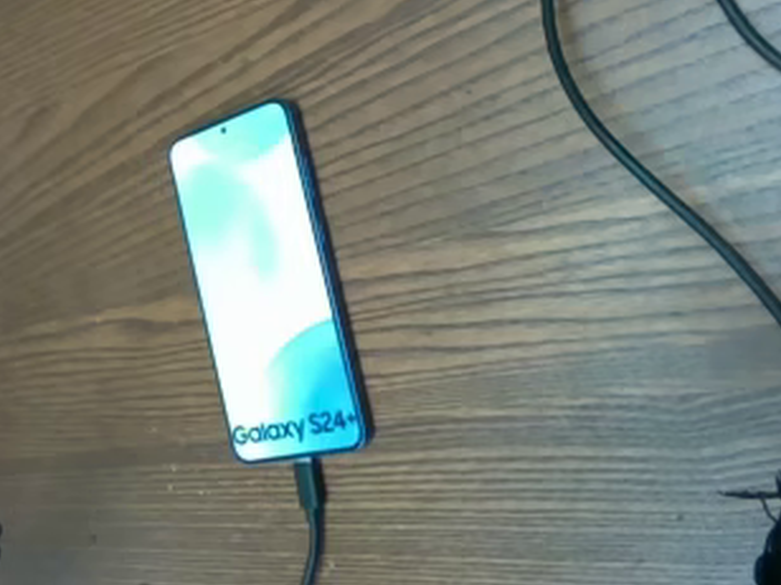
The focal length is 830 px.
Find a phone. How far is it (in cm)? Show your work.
Position in the image: (242, 168)
Opposite edges: (230, 118), (305, 454)
Apparent size = sqrt((305 - 230)^2 + (454 - 118)^2) = 344 px
True size: about 15.6 cm
Depth = focal length * true size / apparent size = 830 * 15.6 / 344 = 37.6 cm
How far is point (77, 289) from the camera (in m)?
0.447
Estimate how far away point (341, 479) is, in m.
0.368
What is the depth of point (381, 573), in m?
0.360
